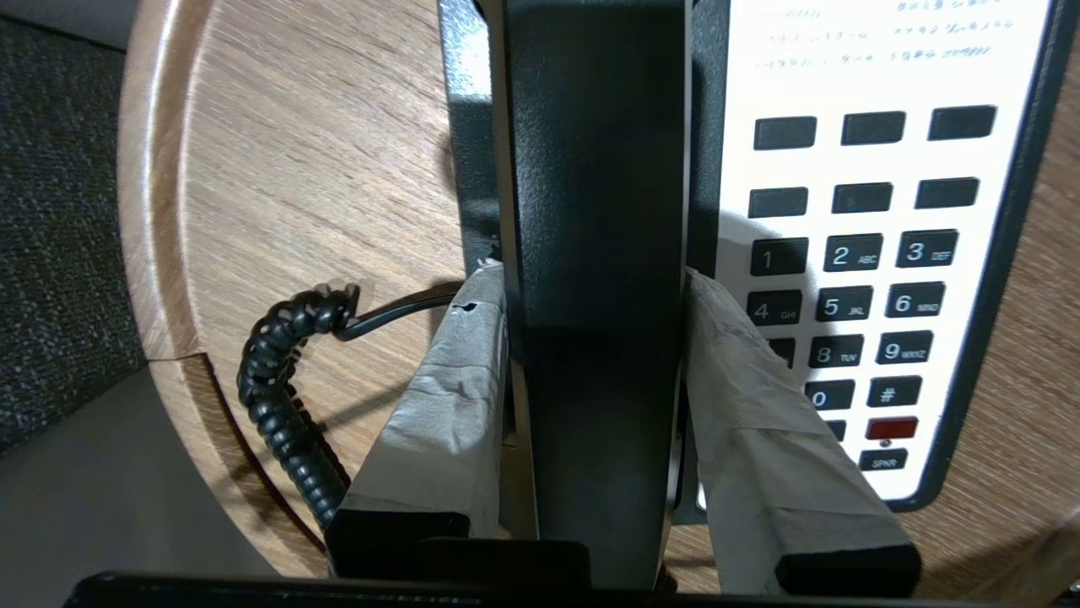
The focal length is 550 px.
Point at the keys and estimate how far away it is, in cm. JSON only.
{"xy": [851, 252], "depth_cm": 15.4}
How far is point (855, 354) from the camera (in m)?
0.164
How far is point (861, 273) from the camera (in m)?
0.156
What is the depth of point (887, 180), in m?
0.149
